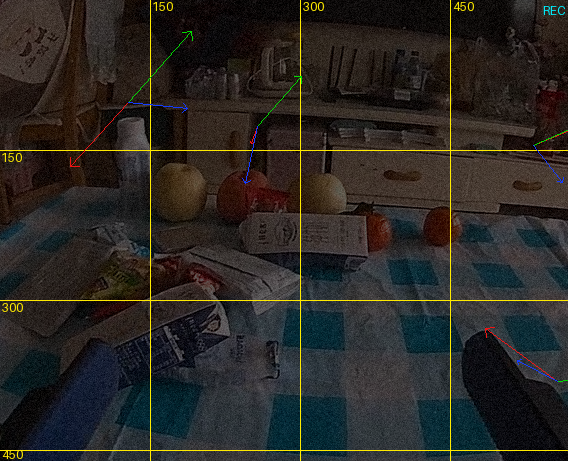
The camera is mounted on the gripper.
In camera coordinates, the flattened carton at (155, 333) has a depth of 29.5 centimetres.
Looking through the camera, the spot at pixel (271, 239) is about 47.7 centimetres away.
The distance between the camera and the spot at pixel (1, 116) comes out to 133.9 centimetres.
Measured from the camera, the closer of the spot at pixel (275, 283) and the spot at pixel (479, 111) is the spot at pixel (275, 283).
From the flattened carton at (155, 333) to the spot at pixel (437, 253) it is 37.3 centimetres.
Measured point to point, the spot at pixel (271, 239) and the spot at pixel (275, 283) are 7.2 centimetres apart.
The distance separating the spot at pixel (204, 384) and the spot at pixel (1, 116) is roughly 155.6 centimetres.
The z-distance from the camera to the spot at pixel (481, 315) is 40.6 centimetres.
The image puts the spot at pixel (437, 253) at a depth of 52.5 centimetres.
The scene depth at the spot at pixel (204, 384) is 30.5 centimetres.
